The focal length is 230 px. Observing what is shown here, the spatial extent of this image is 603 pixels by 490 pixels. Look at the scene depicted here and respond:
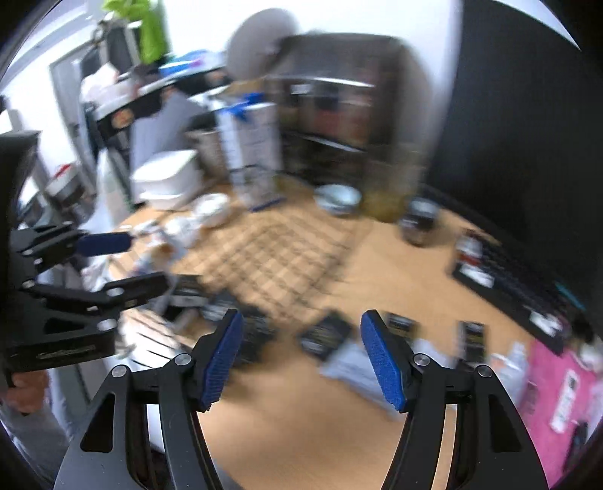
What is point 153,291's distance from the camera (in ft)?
0.43

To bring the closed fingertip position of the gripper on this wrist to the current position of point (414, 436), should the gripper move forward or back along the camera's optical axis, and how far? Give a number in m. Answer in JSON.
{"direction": "back", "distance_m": 0.088}

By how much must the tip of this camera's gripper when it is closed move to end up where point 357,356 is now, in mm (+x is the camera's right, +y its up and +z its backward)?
(63, -80, -111)

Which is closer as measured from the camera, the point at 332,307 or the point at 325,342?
the point at 325,342

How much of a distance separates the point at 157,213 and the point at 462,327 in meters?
0.62

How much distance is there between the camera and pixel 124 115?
0.34m

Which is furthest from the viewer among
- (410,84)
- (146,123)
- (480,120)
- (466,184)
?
(146,123)

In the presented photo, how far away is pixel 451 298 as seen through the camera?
29.5 centimetres

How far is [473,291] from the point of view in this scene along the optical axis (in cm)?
29.6

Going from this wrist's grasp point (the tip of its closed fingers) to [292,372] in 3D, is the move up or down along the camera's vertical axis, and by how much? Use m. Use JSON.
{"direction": "down", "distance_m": 0.106}

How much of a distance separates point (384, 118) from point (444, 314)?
0.34 m

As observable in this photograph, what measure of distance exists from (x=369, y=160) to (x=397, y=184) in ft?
0.19

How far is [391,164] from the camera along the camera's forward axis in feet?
1.04

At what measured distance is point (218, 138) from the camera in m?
0.40

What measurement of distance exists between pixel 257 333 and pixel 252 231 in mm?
202

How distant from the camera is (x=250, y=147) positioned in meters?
0.34

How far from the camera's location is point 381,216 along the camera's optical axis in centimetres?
39.6

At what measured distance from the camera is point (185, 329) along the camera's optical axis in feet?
0.94

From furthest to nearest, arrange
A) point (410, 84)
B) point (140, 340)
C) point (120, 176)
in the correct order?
point (120, 176), point (410, 84), point (140, 340)

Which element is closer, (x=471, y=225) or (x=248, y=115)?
(x=248, y=115)

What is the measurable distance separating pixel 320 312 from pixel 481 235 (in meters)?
0.32

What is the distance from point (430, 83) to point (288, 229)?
15.37 inches

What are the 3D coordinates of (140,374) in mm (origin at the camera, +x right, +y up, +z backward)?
(-60, -45, -63)

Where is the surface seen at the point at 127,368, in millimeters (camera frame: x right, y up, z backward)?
(-64, -42, -60)

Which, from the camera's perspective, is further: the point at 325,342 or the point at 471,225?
the point at 471,225

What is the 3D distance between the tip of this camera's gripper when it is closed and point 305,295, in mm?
191

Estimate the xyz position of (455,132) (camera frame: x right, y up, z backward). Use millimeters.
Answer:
(178, 139, -198)
